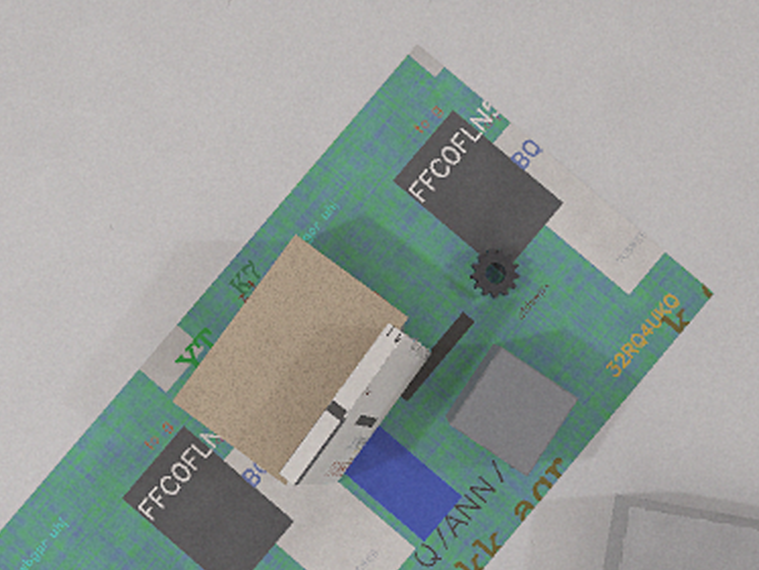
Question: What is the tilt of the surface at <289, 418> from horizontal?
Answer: about 0°

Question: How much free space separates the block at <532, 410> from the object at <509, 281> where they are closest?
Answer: about 2.8 centimeters

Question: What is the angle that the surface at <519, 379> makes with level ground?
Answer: about 0°

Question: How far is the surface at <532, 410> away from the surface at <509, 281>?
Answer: about 8.4 centimeters

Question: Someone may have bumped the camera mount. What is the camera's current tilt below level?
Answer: about 88°

